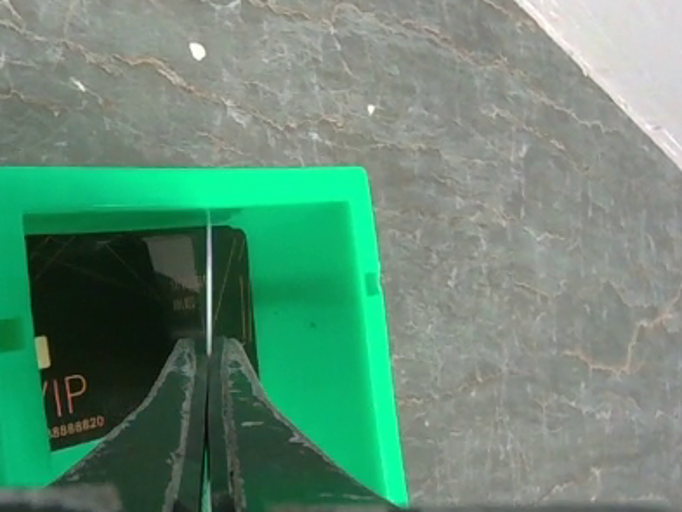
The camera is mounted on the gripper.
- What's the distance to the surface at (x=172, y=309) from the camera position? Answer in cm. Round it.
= 22
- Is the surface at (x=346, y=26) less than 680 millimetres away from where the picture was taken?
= Yes.
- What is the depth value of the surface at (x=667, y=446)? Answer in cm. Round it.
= 55
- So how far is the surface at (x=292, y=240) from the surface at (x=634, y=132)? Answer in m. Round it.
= 0.39
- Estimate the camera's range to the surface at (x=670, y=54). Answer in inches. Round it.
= 20
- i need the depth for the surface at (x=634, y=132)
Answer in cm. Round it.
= 55
